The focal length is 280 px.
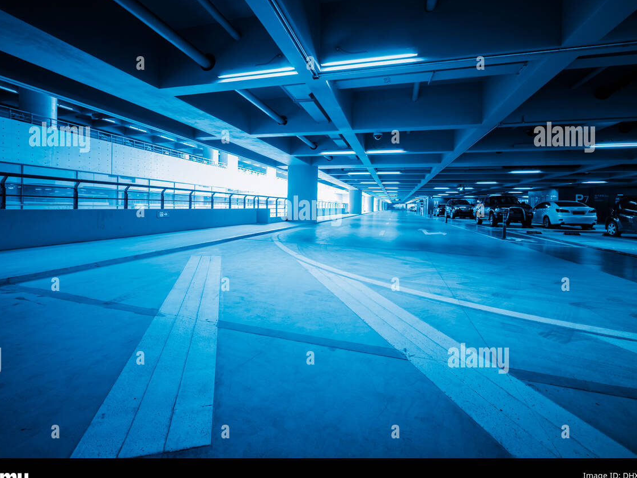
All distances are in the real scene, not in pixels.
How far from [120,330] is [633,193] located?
154ft

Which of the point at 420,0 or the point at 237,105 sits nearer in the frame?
the point at 420,0

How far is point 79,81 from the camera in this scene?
746cm

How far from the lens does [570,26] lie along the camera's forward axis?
4641 mm

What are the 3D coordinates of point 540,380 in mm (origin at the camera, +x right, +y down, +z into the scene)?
(1645, 1049, 2150)

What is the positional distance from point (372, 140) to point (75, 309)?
1334cm

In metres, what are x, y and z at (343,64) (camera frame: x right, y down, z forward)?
(0.51, -3.62, 5.87)

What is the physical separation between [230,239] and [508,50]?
8.98 meters

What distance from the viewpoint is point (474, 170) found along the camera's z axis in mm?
20308

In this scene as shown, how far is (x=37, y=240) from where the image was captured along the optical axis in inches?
280

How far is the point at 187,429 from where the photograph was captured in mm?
1574

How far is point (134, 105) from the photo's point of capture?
9543 mm

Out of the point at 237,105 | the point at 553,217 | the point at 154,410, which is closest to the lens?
the point at 154,410

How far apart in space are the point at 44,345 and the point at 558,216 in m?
22.0

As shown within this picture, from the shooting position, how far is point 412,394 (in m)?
1.92

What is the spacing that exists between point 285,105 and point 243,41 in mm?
4293

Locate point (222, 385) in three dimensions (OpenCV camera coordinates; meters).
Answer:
(-0.68, 1.04, 1.98)

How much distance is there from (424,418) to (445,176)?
2457 centimetres

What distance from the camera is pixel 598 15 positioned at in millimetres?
4180

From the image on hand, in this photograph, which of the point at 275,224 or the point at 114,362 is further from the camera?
the point at 275,224

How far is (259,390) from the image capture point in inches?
75.7

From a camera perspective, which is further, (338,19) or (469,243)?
(469,243)
